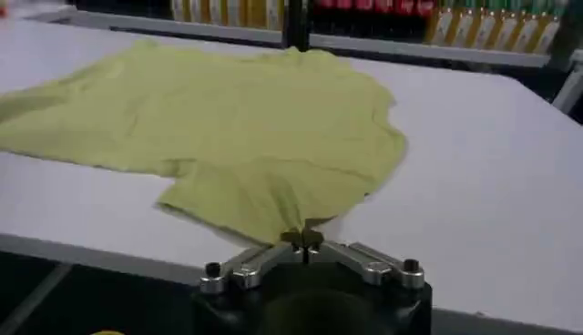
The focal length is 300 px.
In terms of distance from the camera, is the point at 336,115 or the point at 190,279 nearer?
the point at 190,279

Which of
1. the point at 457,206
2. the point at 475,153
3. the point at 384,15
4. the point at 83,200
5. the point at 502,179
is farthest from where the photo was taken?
the point at 384,15

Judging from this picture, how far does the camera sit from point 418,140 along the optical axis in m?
0.397

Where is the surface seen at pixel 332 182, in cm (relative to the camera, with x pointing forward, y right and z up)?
(30.8, 3.7, -0.9)

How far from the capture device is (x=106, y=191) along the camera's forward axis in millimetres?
274

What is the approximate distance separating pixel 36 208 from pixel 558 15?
4.913 feet

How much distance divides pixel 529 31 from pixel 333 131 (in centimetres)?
113.6

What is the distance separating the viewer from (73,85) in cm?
44.7

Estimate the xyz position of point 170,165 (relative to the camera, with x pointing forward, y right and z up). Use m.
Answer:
(0.311, -0.128, 0.008)

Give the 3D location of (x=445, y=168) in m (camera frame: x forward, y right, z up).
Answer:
(0.349, 0.175, 0.005)

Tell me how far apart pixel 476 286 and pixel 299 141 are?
228 millimetres

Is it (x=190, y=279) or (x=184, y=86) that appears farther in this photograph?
(x=184, y=86)

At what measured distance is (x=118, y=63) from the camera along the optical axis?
53.9 cm

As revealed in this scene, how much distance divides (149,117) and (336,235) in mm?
289

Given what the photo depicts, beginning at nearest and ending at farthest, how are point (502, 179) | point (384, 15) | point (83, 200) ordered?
point (83, 200), point (502, 179), point (384, 15)

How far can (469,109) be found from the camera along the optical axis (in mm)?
497

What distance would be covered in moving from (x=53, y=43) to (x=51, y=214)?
21.80 inches

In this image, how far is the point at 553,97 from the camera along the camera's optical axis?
43.06 inches

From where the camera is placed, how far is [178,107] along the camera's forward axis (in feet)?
1.367

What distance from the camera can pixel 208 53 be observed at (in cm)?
62.5

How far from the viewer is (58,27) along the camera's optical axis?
0.708 metres

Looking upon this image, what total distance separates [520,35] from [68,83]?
136.6cm

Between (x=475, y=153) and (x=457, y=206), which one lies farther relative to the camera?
(x=475, y=153)
